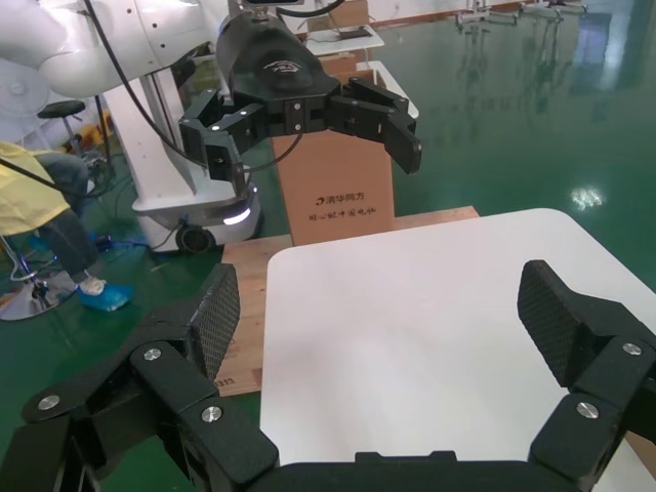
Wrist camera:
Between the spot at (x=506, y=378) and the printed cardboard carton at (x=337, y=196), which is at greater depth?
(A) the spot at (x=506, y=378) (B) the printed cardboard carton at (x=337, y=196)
(B)
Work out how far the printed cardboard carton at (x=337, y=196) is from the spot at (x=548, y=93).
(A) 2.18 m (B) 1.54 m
(A)
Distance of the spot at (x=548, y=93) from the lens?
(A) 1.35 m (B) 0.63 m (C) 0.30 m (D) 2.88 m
(D)
